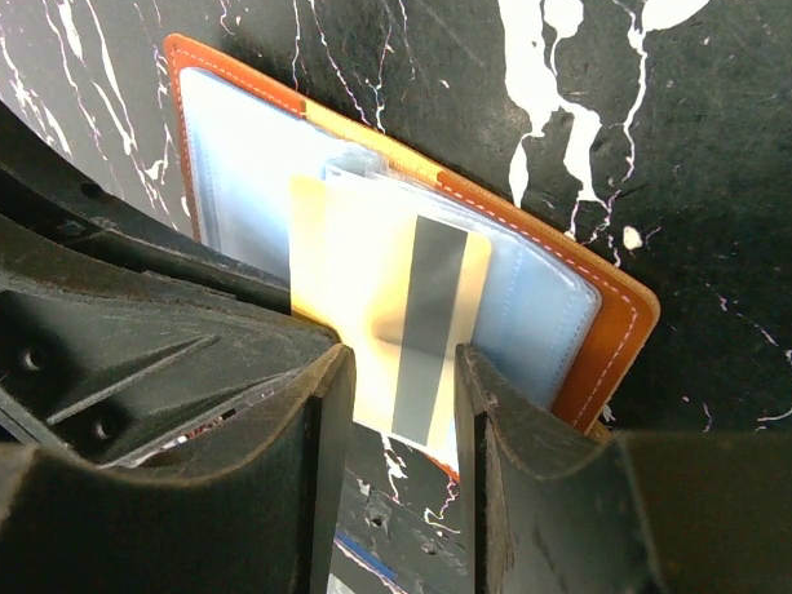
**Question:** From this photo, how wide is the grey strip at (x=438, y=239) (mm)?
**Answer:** 12 mm.

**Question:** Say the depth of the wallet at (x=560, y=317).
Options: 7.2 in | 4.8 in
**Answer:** 4.8 in

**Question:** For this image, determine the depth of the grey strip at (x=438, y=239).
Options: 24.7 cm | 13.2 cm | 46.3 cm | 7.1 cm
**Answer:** 13.2 cm

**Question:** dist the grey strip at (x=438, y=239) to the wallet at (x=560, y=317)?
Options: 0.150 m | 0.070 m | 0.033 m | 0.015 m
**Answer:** 0.033 m

